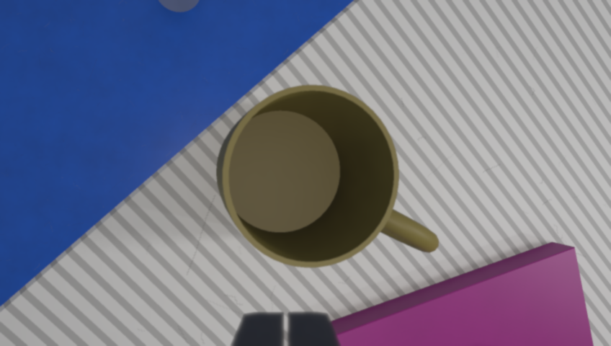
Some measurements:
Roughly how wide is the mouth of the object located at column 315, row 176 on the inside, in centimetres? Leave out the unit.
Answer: 6.7
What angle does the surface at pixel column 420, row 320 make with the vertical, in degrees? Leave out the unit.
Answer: 90
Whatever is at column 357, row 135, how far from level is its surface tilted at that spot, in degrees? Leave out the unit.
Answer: 89
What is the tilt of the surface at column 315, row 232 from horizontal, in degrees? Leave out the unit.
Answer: 88
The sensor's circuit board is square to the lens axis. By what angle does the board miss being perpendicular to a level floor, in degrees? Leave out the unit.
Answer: 75
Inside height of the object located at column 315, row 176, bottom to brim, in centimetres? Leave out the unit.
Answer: 6.4
